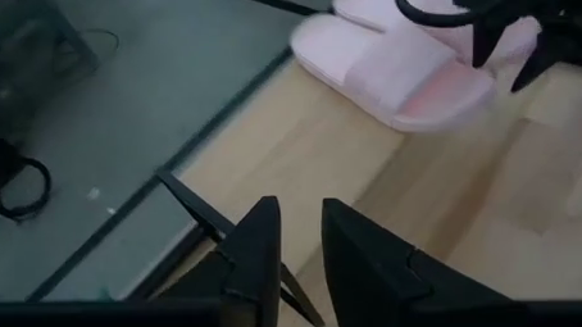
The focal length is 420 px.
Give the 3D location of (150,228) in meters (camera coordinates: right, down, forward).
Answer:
(-0.612, 0.283, 1.773)

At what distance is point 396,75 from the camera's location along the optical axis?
1.382 feet

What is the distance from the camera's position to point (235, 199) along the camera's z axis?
1.487 ft

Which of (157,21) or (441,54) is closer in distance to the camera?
(441,54)

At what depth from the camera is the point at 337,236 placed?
0.288 ft

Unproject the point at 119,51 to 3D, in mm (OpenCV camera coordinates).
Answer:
(-1161, -754, 2701)

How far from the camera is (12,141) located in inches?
94.27

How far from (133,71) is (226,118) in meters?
0.886

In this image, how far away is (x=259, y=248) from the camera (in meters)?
0.076

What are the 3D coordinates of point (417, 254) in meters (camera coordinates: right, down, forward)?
(0.022, 0.016, 0.075)

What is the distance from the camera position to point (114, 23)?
2.943m

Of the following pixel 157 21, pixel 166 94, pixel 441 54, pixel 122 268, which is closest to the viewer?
pixel 441 54

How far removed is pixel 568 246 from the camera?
1.560 ft

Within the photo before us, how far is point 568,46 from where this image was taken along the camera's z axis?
0.297 meters

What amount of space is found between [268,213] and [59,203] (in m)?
2.248

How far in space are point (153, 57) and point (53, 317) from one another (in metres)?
2.750

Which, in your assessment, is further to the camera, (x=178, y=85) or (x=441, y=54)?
(x=178, y=85)

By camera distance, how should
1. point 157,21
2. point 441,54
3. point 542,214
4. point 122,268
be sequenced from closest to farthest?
point 441,54, point 542,214, point 122,268, point 157,21

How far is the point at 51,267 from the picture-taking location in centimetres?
178.4

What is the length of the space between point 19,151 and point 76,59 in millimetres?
832

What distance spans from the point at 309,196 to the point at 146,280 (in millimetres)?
297
